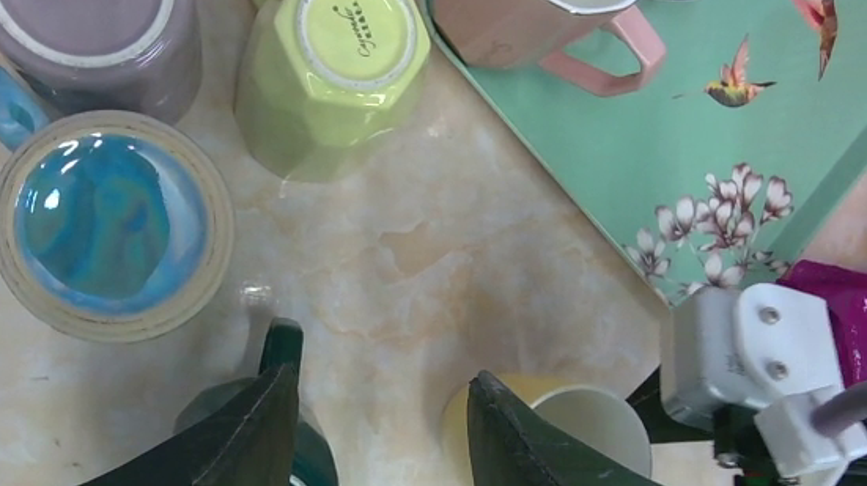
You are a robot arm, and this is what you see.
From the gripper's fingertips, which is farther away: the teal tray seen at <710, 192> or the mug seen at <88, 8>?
teal tray

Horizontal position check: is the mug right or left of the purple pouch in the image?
left

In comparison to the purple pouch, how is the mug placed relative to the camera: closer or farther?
closer

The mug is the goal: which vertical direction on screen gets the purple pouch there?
up

